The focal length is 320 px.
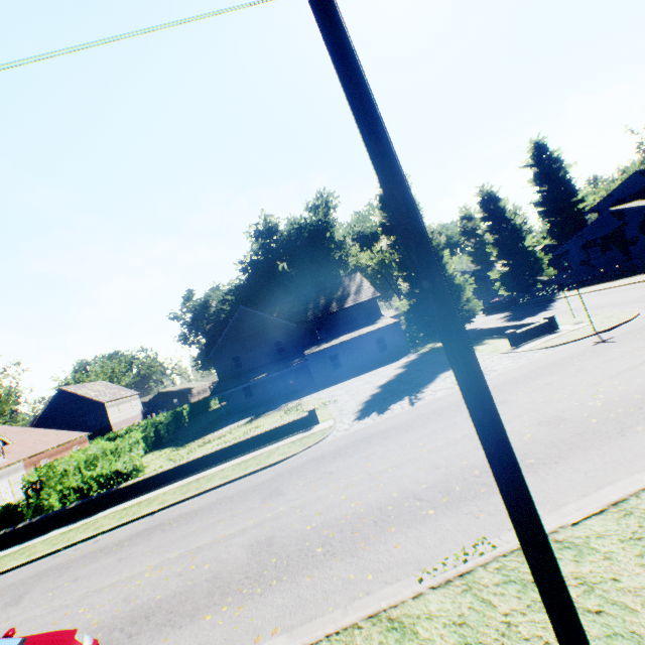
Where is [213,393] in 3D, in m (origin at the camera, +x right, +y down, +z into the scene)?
(-10.68, 6.94, 31.48)

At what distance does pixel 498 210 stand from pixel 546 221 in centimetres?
2915

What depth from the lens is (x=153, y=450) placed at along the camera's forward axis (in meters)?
30.1

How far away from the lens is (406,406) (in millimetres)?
14445

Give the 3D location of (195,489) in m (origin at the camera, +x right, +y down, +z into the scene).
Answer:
(-5.35, 7.00, 13.54)

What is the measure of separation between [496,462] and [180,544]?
33.0 feet

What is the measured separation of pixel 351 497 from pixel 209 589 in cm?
366

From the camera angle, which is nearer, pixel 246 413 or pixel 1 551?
pixel 1 551

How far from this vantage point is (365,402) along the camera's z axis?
18297 mm

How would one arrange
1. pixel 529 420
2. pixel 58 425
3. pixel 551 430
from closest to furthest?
pixel 551 430 < pixel 529 420 < pixel 58 425

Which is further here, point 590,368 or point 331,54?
point 590,368

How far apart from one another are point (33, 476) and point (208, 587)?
55.6ft

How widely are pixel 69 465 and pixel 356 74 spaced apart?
25764 millimetres

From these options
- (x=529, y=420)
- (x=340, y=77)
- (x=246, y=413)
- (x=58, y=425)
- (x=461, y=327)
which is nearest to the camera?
(x=461, y=327)

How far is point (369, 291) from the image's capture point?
39.2 meters

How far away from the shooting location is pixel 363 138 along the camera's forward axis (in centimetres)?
283

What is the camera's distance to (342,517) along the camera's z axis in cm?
760

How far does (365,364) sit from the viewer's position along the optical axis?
3250cm

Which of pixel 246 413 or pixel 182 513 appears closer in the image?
pixel 182 513

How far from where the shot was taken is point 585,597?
3.84 m

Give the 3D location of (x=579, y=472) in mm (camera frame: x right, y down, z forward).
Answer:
(4937, 2870, 6184)

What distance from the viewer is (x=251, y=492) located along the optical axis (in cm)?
1122

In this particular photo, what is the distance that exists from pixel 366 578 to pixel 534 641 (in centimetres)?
264
